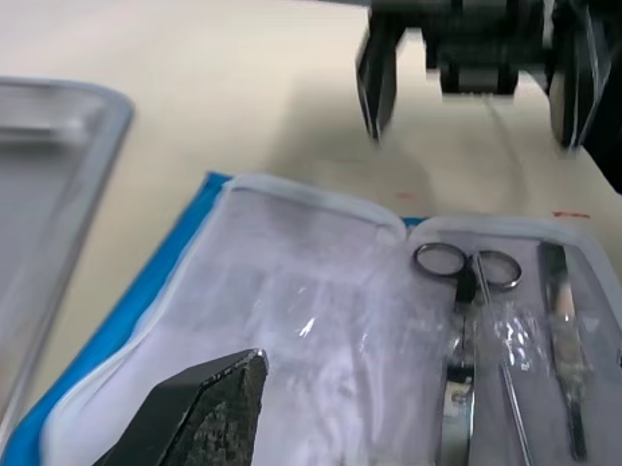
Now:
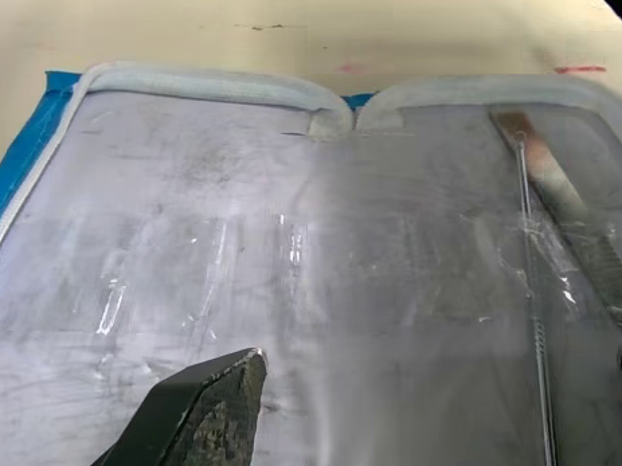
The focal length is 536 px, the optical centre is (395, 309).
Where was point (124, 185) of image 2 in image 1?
[256, 252]
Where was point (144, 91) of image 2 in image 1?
[269, 192]
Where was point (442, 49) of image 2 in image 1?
[476, 187]
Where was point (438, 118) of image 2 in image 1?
[467, 236]
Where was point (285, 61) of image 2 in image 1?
[363, 182]
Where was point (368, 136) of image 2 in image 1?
[416, 245]
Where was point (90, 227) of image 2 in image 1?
[235, 275]
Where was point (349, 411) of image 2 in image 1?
[393, 405]
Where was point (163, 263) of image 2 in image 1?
[281, 304]
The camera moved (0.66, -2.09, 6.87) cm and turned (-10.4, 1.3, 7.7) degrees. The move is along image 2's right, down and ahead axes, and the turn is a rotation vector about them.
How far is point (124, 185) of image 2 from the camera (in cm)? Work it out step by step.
In image 1: (256, 252)
Lens distortion: small
With the camera's turn undone = (256, 252) rotated by (10.4, -1.3, -7.7) degrees = (225, 171)
Disparity in x = 225 - 124 = 101 px
Pixels from centre = 225 - 395 = -170 px
Depth = (focal length * move right - pixels from centre * move ahead) / disparity = (536 * 0.66 - (-170) * 6.87) / 101 = (353.76 - (-1167.9)) / 101 = 1521.66 / 101 = 15.1 cm
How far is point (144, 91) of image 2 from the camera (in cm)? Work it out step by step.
In image 1: (269, 192)
Lens distortion: small
With the camera's turn undone = (269, 192) rotated by (10.4, -1.3, -7.7) degrees = (226, 104)
Disparity in x = 226 - 144 = 82 px
Pixels from centre = 226 - 395 = -169 px
Depth = (focal length * move right - pixels from centre * move ahead) / disparity = (536 * 0.66 - (-169) * 6.87) / 82 = (353.76 - (-1161.03)) / 82 = 1514.79 / 82 = 18.5 cm
